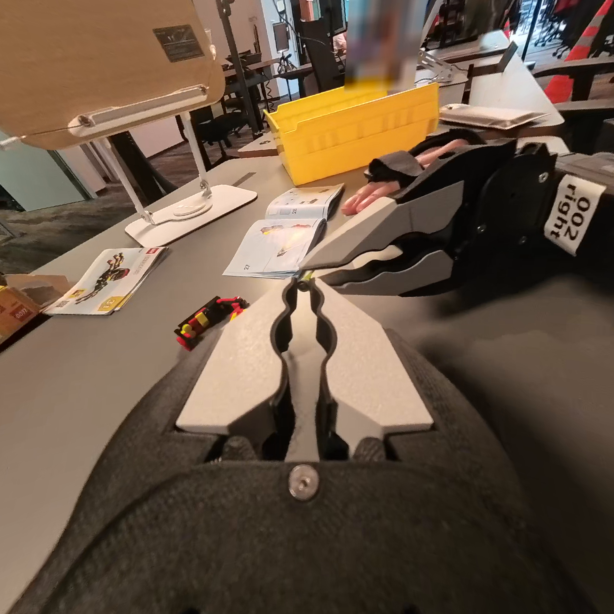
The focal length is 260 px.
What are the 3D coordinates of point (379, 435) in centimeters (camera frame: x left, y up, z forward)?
(-1.8, -3.2, 6.3)

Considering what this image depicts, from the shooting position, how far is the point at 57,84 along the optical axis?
31.2 centimetres

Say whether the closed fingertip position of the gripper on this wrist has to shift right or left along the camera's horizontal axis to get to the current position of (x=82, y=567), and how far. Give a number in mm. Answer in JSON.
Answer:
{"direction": "left", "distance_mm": 36}

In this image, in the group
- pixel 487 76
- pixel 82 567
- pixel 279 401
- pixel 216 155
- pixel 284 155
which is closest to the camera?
pixel 82 567

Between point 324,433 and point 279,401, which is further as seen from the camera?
point 324,433

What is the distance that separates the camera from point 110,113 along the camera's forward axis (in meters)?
0.33

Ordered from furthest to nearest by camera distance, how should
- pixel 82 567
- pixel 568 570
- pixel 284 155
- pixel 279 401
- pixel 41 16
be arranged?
1. pixel 284 155
2. pixel 41 16
3. pixel 568 570
4. pixel 279 401
5. pixel 82 567

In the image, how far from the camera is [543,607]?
0.04 meters

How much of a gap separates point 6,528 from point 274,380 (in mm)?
228

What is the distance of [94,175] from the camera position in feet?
11.20

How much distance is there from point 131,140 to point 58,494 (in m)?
2.96

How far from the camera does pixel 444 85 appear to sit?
0.92 m

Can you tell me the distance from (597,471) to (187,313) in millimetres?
329

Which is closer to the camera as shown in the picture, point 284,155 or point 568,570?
point 568,570

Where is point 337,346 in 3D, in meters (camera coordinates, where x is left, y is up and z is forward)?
(-0.010, -0.014, 0.089)

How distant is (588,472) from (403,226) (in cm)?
16.1

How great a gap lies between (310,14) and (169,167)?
401.9cm

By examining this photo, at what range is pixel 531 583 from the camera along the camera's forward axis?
3.9 centimetres

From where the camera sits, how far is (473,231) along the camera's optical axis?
162mm

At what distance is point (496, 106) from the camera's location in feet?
2.09

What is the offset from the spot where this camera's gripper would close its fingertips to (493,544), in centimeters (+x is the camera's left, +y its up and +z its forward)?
(-3.1, -5.5, -10.9)

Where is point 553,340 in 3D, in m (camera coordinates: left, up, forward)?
(-0.181, -0.025, 0.189)

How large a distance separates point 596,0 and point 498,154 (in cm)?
559.5

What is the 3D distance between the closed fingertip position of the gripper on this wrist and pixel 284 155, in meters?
0.43

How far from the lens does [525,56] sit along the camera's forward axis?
12.782ft

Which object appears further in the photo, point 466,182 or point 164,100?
point 164,100

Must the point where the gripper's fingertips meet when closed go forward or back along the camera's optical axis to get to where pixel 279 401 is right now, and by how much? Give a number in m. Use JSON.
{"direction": "back", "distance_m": 0.082}
